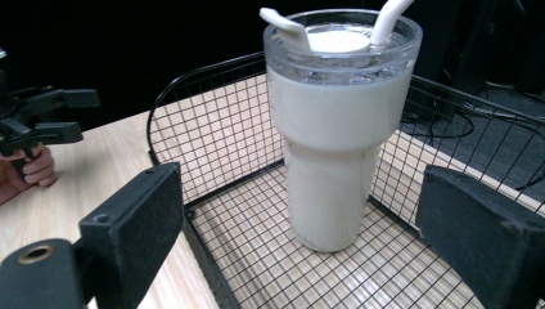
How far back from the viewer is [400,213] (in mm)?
317

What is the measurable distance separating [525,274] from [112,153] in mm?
497

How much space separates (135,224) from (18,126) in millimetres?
347

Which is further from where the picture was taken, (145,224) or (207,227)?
(207,227)

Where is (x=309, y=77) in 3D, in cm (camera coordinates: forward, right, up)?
(15.9, 2.1, 4.3)

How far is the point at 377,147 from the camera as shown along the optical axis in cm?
20.2

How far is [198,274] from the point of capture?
280 millimetres

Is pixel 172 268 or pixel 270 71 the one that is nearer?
pixel 270 71

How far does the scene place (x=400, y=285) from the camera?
259 mm

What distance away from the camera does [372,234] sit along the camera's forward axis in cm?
30.3

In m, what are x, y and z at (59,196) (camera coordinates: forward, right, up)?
(0.377, -0.289, -0.057)

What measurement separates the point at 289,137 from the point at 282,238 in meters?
0.152

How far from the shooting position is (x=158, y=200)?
7.7cm

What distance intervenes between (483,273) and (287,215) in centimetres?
26.9

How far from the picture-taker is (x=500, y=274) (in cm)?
6.1

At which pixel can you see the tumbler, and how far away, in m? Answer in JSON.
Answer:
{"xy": [337, 135], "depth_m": 0.176}

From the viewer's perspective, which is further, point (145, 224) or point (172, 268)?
point (172, 268)

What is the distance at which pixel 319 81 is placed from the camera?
158 millimetres
